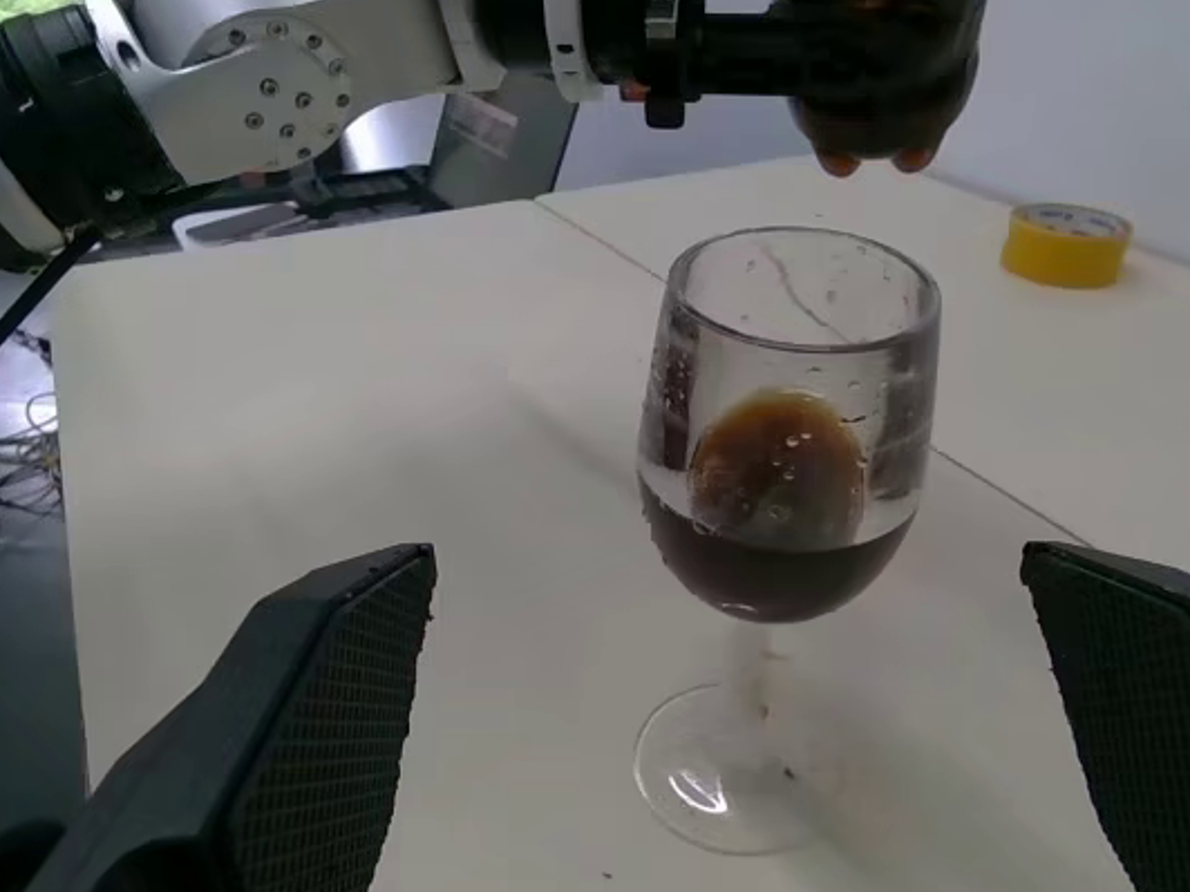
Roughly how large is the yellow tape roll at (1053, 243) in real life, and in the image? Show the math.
Physical size ≈ 8.2 cm
Opposite edges: (1005, 237), (1125, 254)
Size in pixels = √((1125 − 1005)² + (254 − 237)²) = 121 px
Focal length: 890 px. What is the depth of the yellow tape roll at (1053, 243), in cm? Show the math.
Distance from the camera = focal length × physical size ÷ size in pixels = 890 × 8.2 ÷ 121 = 60.3 cm
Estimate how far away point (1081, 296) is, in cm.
63.0
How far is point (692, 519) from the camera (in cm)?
19.3
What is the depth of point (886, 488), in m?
0.188
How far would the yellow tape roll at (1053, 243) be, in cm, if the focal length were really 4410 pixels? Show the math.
Distance from the camera = focal length × physical size ÷ size in pixels = 4410 × 8.2 ÷ 121 = 298.9 cm
